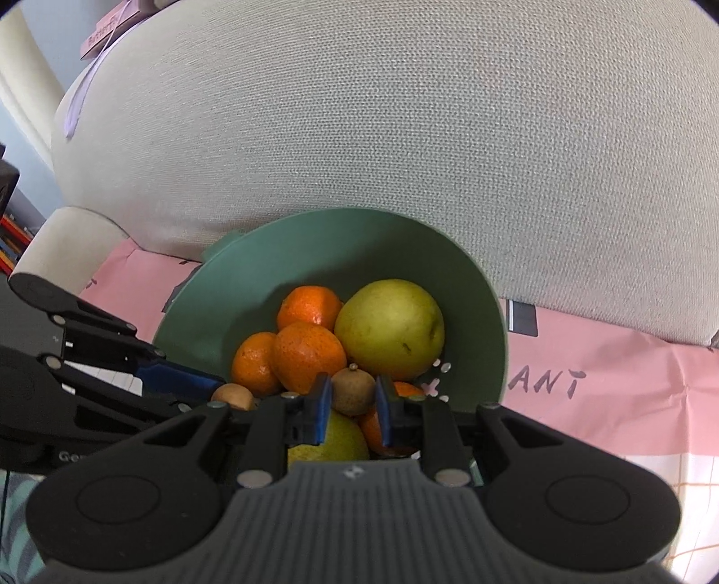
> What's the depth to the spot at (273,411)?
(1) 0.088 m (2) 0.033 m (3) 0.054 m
(1) 0.088 m
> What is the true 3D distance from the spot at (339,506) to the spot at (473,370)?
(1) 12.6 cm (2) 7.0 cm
(1) 12.6 cm
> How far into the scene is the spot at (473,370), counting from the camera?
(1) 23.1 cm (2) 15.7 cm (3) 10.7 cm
(2) 15.7 cm
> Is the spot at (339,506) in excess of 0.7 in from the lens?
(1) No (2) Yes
(2) Yes
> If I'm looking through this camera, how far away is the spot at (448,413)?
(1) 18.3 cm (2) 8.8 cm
(2) 8.8 cm
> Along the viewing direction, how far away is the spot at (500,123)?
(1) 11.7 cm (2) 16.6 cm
(2) 16.6 cm
